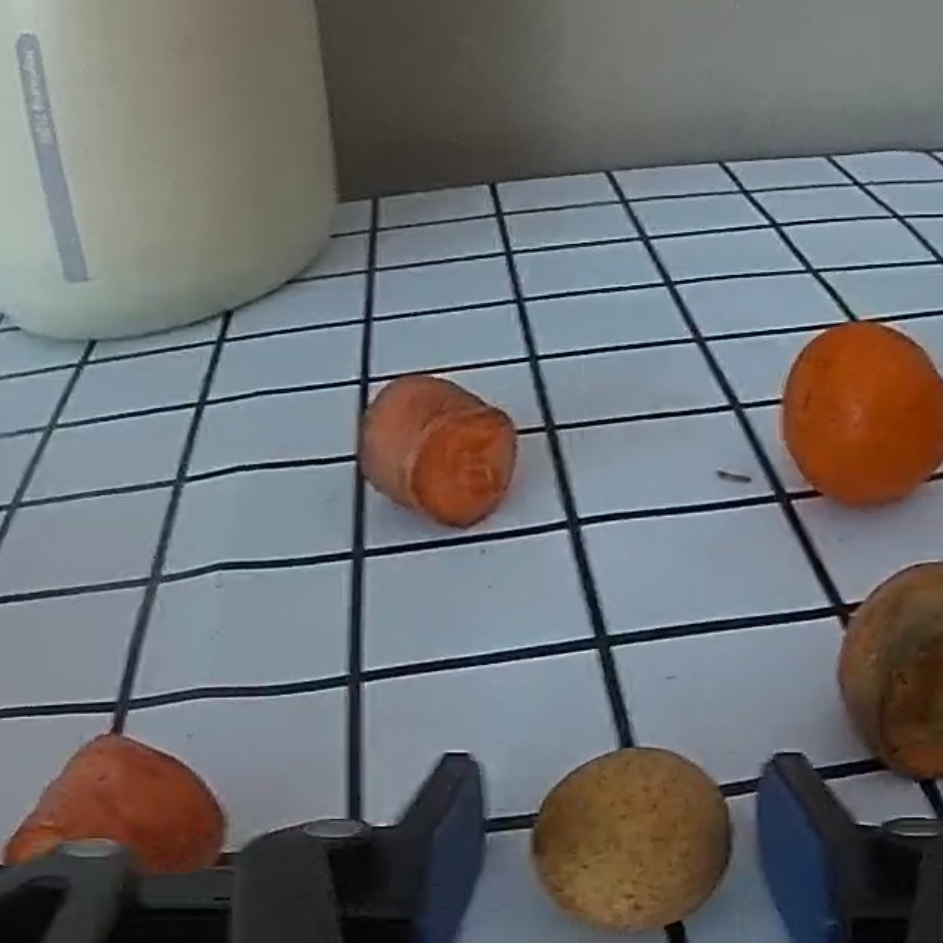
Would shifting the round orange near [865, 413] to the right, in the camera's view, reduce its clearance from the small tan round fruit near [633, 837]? no
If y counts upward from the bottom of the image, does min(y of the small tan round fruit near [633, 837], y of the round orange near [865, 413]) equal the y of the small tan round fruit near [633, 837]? yes
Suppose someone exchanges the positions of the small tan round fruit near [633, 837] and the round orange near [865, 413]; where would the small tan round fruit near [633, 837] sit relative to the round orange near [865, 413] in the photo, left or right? right
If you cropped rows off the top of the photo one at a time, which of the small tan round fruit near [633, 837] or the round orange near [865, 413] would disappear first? the round orange
